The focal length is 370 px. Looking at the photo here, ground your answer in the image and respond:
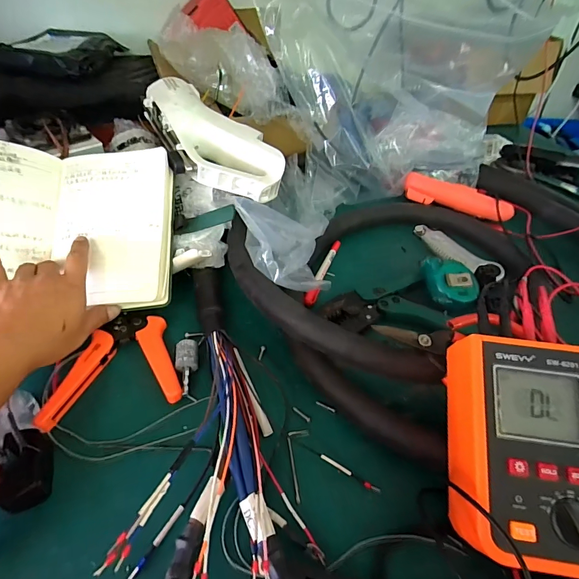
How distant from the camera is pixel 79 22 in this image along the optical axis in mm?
710

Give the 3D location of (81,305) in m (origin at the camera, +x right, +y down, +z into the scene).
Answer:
(-0.206, 0.015, 0.369)

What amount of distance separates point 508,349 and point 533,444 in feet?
0.23

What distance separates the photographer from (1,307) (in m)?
0.33

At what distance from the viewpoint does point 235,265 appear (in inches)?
17.93

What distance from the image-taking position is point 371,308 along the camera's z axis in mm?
466

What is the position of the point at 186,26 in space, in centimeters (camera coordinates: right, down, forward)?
(-18.5, -47.4, 67.1)

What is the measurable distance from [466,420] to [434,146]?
469mm

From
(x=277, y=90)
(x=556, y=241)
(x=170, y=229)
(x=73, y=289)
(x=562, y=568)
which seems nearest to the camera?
(x=562, y=568)

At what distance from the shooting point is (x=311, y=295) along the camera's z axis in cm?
48.3

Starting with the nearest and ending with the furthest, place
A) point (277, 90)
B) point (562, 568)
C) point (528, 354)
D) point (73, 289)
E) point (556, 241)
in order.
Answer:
point (562, 568) < point (528, 354) < point (73, 289) < point (277, 90) < point (556, 241)

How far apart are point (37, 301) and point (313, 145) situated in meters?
0.43

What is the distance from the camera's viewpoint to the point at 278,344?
0.44 meters

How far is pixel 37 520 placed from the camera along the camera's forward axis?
0.30 m

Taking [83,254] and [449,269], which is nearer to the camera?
[83,254]

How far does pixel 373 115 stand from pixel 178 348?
1.498 ft

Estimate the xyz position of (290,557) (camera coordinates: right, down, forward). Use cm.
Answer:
(0.1, 19.9, 27.7)

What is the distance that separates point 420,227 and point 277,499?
44.9 centimetres

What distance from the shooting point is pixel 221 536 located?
29.9cm

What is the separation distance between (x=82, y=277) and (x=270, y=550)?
0.998ft

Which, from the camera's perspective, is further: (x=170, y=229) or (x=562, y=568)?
(x=170, y=229)

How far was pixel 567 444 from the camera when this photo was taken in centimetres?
27.4

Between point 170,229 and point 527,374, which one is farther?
point 170,229
